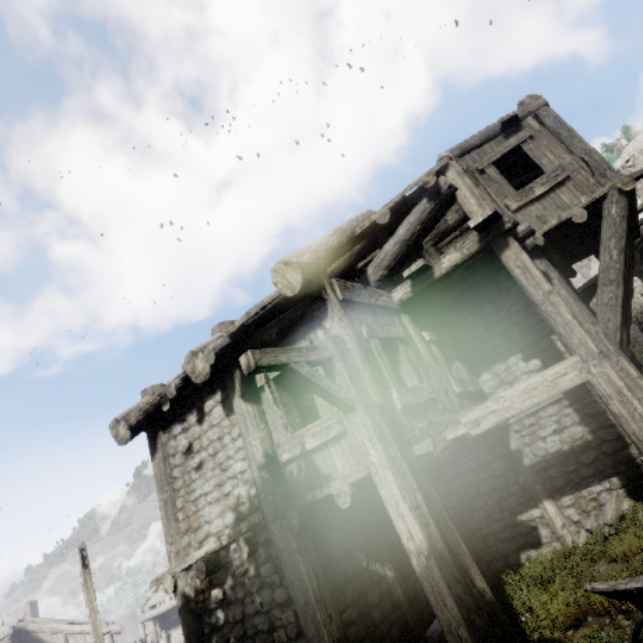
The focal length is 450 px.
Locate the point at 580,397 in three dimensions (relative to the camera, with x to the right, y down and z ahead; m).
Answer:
(5.19, 1.49, 9.04)

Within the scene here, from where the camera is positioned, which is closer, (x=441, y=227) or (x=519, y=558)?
(x=519, y=558)

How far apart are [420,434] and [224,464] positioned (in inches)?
139

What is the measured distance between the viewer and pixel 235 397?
25.6 feet

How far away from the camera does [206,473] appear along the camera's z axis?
831 centimetres

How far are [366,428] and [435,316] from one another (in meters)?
6.12

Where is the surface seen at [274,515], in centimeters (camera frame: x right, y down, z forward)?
(-72, 294, 707)

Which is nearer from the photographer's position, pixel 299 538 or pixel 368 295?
pixel 299 538

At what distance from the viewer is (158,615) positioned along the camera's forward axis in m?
35.2

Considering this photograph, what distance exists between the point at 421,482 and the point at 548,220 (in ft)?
22.2

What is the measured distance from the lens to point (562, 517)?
9.07 m

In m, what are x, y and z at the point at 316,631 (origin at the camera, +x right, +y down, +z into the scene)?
(-0.07, 4.21, 6.43)

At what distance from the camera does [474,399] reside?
9.43 metres

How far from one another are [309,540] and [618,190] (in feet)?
28.8

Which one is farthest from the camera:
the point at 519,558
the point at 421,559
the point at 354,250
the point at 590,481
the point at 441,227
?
the point at 441,227

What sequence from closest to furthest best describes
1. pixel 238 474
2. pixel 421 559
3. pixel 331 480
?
pixel 421 559, pixel 331 480, pixel 238 474

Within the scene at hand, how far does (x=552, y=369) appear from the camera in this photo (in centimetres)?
731

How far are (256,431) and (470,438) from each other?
12.1 ft

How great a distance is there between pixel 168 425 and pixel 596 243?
437 inches

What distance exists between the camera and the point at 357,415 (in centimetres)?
516

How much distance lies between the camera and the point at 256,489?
7407 mm

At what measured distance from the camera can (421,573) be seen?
4.65 m

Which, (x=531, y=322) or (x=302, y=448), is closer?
(x=302, y=448)
